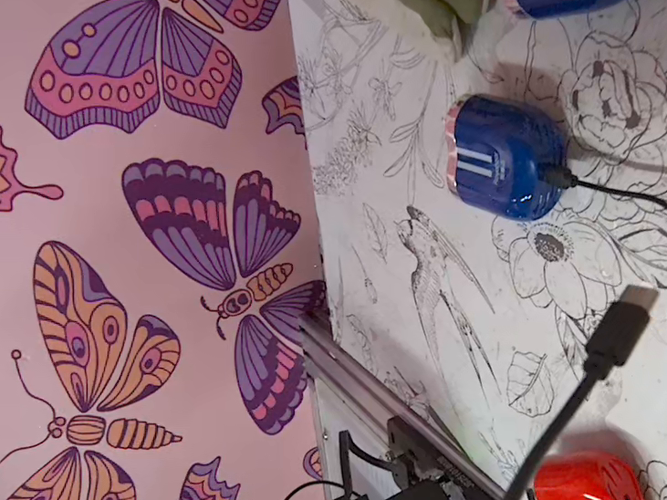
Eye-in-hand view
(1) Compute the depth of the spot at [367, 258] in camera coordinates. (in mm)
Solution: 544 millimetres
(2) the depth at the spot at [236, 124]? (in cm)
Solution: 66.9 centimetres
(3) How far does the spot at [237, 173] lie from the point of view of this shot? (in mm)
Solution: 682 millimetres
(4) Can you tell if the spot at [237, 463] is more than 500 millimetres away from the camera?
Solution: yes
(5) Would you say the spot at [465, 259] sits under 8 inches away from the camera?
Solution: no
